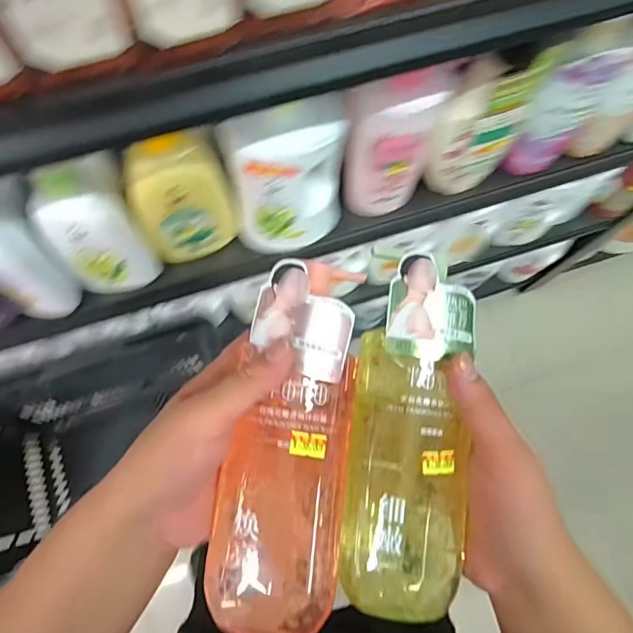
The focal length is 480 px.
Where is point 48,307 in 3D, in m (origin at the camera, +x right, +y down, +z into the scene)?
(-0.331, -0.012, 0.575)

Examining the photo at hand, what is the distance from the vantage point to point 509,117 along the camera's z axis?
22.04 inches

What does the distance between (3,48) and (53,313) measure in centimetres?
39.1

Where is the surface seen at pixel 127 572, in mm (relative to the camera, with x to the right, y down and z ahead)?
(-108, 145, 278)

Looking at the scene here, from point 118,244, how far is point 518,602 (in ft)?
1.56

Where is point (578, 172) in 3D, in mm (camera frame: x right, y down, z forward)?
(416, -232, 785)

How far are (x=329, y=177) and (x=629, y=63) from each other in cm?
36.6

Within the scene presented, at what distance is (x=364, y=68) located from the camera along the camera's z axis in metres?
0.36

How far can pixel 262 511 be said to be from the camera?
302mm

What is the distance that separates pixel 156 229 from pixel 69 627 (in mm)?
386

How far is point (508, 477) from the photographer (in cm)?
28.4

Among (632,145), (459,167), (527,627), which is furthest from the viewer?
(632,145)

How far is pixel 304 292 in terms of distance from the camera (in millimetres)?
297

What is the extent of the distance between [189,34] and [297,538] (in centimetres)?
31.9

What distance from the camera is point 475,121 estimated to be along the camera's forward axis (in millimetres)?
548

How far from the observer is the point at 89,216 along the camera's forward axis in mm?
470

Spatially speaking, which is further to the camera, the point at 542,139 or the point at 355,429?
the point at 542,139

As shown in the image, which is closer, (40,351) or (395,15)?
(395,15)

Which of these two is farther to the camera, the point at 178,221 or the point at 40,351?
the point at 40,351

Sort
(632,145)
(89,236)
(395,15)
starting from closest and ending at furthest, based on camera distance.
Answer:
(395,15) < (89,236) < (632,145)

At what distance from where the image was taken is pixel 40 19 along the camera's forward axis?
24.9 cm

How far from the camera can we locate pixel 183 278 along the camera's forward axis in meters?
0.66
